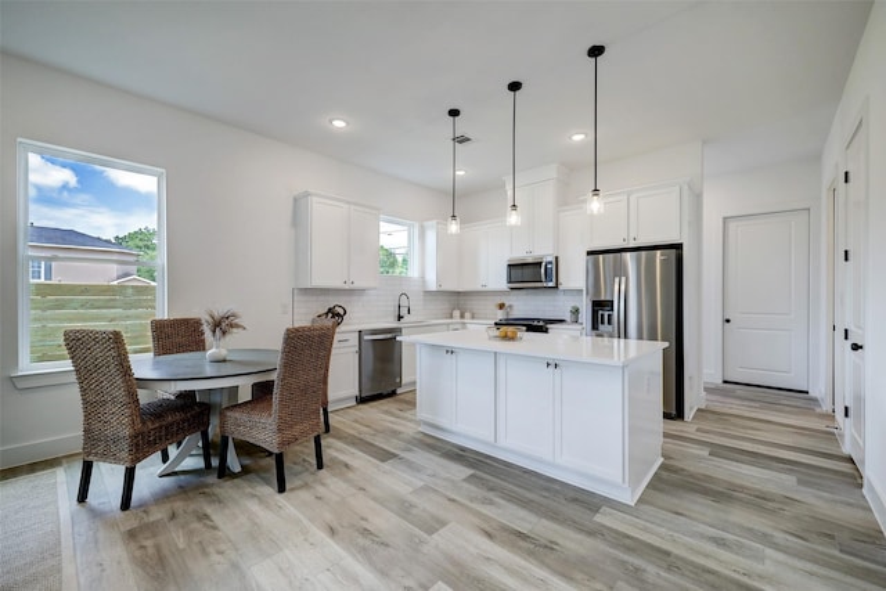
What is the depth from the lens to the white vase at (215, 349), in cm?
282.6
